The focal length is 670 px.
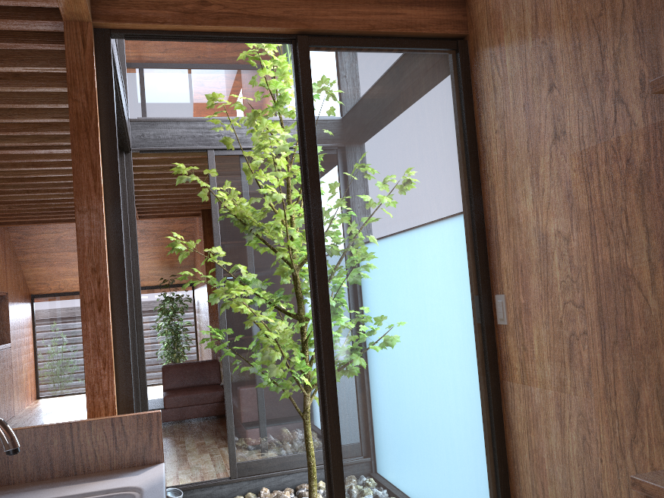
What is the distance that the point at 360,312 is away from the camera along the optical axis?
2764 mm

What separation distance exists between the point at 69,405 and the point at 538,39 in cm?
842

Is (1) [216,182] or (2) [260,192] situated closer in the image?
(2) [260,192]

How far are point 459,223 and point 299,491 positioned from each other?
2.52m

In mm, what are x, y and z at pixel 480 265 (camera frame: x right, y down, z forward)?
(645, 71, 2895)

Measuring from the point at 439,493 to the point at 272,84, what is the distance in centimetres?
222

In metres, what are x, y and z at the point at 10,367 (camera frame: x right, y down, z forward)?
(-4.02, 1.49, 8.55)

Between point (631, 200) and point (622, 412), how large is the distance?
2.20 feet

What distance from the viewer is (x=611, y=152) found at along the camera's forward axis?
208cm

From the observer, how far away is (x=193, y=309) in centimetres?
1080

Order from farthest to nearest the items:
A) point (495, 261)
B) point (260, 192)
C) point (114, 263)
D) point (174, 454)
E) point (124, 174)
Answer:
1. point (174, 454)
2. point (124, 174)
3. point (260, 192)
4. point (495, 261)
5. point (114, 263)

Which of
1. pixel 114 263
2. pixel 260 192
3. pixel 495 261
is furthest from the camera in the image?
pixel 260 192

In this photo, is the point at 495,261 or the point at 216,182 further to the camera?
the point at 216,182

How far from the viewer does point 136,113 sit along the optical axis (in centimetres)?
465

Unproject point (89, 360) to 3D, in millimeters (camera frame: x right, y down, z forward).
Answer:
(-875, 402, 2465)

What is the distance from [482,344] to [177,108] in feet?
9.42

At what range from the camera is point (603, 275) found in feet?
7.05

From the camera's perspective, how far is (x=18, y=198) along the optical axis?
20.5 ft

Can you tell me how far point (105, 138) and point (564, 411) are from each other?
1989 mm

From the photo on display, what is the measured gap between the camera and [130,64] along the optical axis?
467cm

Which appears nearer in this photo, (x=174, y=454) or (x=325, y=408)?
(x=325, y=408)

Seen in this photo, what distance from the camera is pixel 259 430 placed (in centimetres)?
467

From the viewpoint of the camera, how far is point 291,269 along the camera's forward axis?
3.81 m
